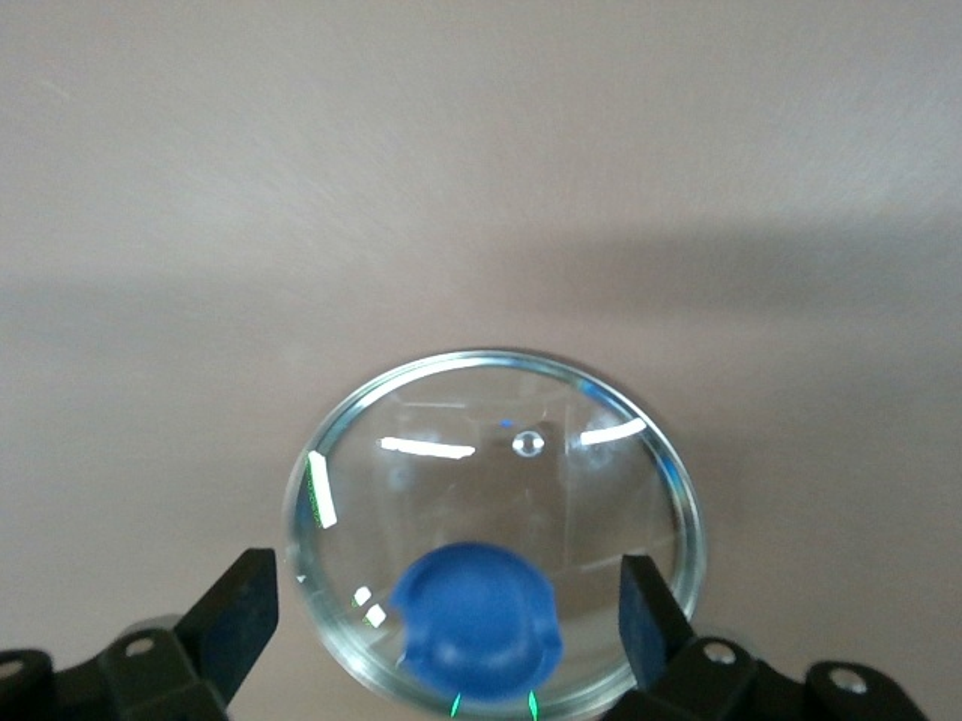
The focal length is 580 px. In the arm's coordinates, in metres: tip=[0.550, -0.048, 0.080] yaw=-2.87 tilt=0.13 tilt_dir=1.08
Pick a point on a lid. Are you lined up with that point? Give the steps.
Lid: pixel (469, 499)
Where the gripper would land: (459, 548)
Error right in the picture: about -0.004 m
Error up in the picture: about -0.007 m (as if seen from straight overhead; perspective puts the point's pixel above the landing spot)
Picture right, in the arm's axes = (cos(yaw), sin(yaw)) = (cos(-2.87), sin(-2.87)) = (-0.963, -0.268)
Picture up, in the arm's axes = (-sin(yaw), cos(yaw)) = (0.268, -0.963)
Move = error right * picture right + error up * picture up = -0.004 * (-0.963, -0.268) + (-0.007) * (0.268, -0.963) = (0.002, 0.008) m
New position = tip + move = (0.550, -0.048) + (0.002, 0.008) = (0.552, -0.040) m
Length of the move = sqrt(0.002^2 + 0.008^2) = 0.008 m
Lined up (within 0.02 m)? 0.008 < 0.02, so yes
